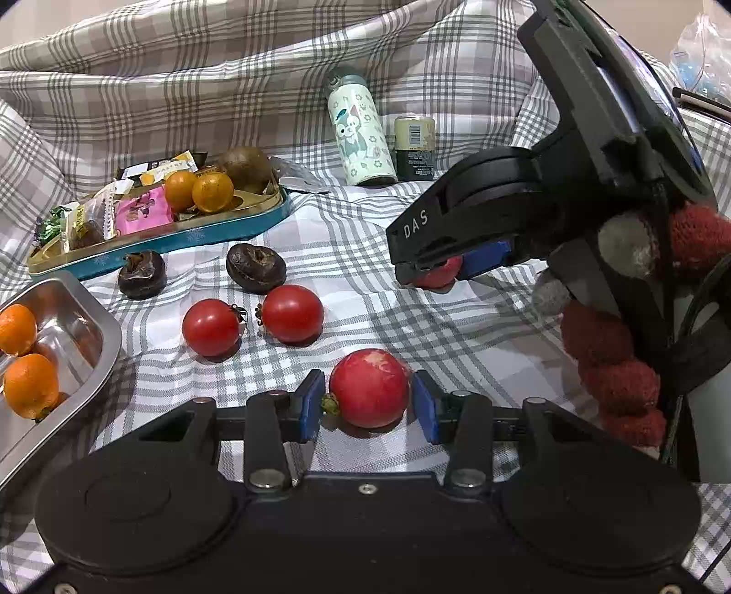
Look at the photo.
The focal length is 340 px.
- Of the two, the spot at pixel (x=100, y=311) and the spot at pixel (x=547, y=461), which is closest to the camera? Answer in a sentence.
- The spot at pixel (x=547, y=461) sits closer.
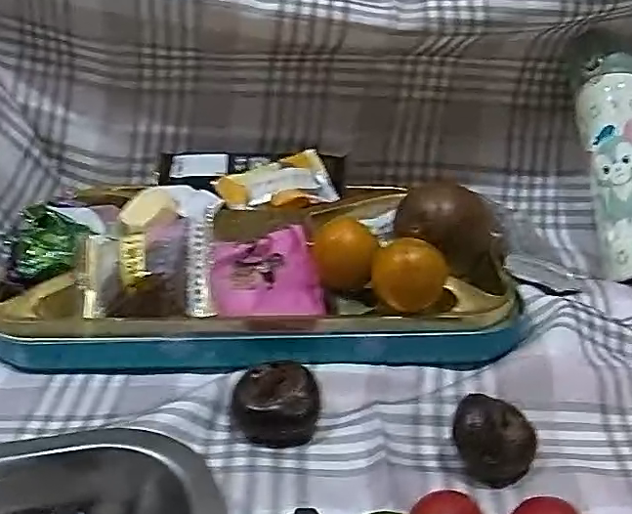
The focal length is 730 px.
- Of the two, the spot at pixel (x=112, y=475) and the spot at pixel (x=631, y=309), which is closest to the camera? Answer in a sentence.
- The spot at pixel (x=112, y=475) sits closer.
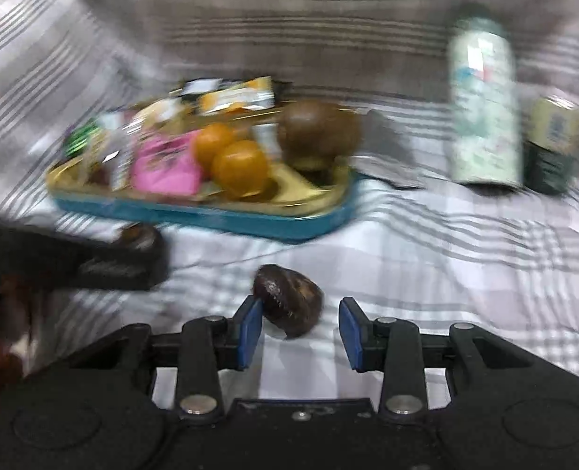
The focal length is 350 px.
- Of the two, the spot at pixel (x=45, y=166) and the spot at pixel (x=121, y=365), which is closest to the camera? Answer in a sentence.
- The spot at pixel (x=121, y=365) sits closer.
